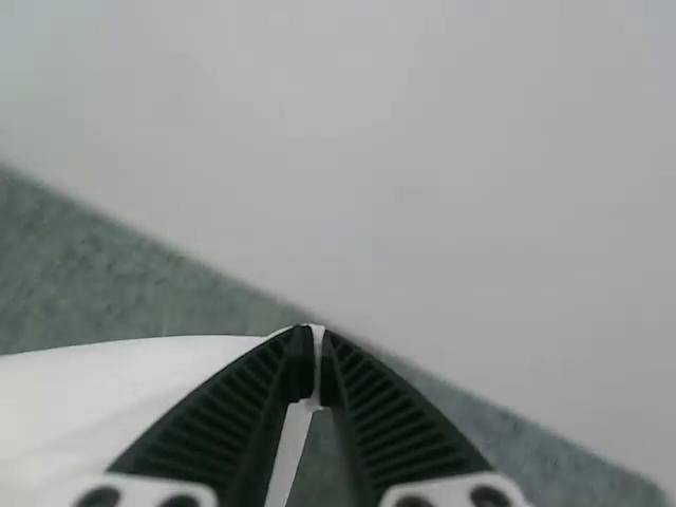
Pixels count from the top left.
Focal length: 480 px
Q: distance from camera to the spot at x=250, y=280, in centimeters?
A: ~32.3 centimeters
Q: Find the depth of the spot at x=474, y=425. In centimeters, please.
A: ~35.1 centimeters
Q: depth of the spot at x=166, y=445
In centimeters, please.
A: ~8.3 centimeters
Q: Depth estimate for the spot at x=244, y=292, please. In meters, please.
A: ~0.317 meters
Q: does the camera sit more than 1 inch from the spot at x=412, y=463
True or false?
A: true
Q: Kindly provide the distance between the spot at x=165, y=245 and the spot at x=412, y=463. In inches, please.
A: ~10.1 inches
